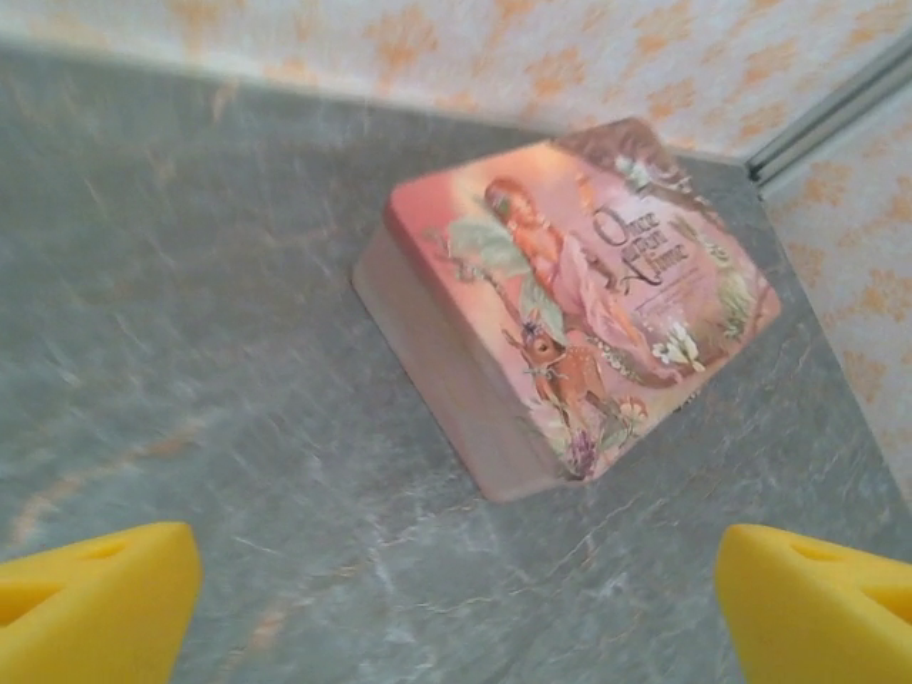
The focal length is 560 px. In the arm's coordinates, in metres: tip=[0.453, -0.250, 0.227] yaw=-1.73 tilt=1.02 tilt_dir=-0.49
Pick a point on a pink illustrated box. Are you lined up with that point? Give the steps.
Pink illustrated box: pixel (570, 305)
Where the gripper would land if lowered vertically: (253, 604)
Offset right in the picture ~ 0.131 m
Offset up in the picture ~ 0.148 m
Picture right, in the arm's axes = (cos(yaw), sin(yaw)) = (cos(-1.73), sin(-1.73)) = (-0.159, -0.987)
Picture up, in the arm's axes = (-sin(yaw), cos(yaw)) = (0.987, -0.159)
Move = offset right * picture right + offset up * picture up = 0.131 * (-0.159, -0.987) + 0.148 * (0.987, -0.159) = (0.125, -0.153) m
New position = tip + move = (0.453, -0.250) + (0.125, -0.153) = (0.578, -0.403) m
Length of the move = sqrt(0.125**2 + (-0.153)**2) = 0.198 m
Lined up (within 0.02 m)? 0.198 >= 0.02, so no
